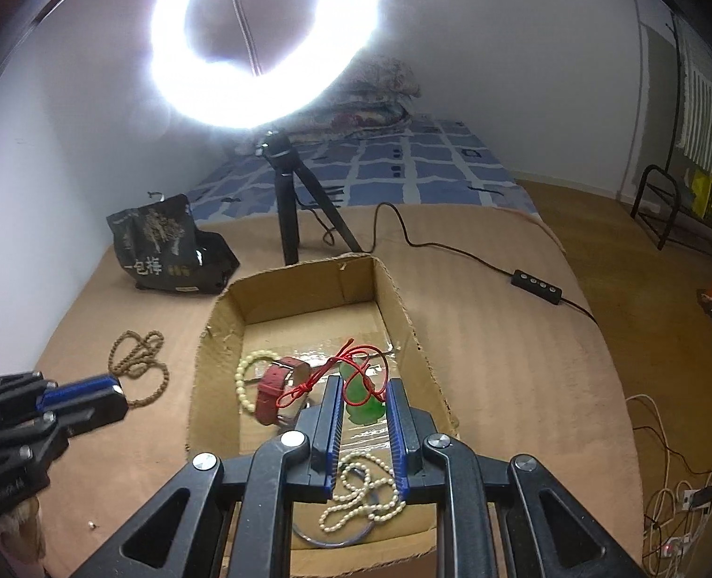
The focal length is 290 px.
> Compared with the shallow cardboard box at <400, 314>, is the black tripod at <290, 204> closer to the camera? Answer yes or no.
no
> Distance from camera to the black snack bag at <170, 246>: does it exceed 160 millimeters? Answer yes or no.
yes
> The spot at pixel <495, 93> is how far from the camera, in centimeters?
approx. 109.7 centimeters
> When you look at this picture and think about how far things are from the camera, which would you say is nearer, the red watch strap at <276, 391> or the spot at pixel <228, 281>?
the red watch strap at <276, 391>
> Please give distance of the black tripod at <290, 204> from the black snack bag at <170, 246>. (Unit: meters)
approx. 0.194 meters
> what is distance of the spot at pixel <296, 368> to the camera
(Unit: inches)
approx. 8.4 inches
